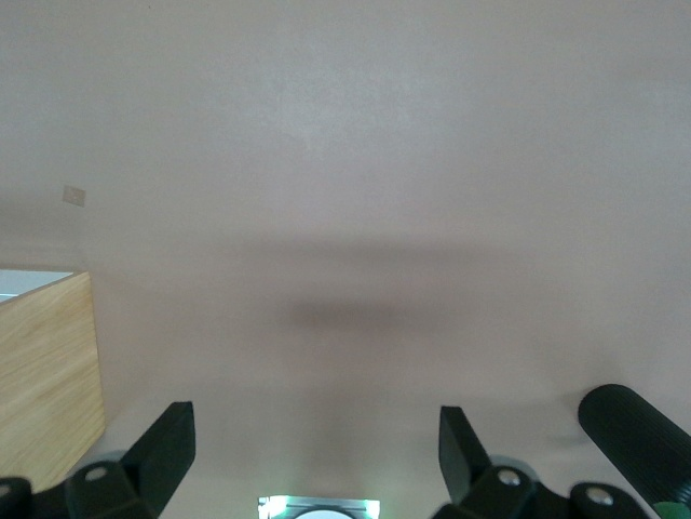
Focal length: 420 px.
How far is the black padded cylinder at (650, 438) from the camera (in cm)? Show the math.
True span ~ 9.0 cm
Edge pixels: (618, 468), (670, 421)
Apparent span = sqrt((670 - 618)**2 + (468 - 421)**2) = 70 px
Distance = focal length * true span / apparent span = 420 * 9.0 / 70 = 54.0 cm
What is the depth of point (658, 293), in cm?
58.9
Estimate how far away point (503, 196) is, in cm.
55.6
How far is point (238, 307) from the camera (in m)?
0.595
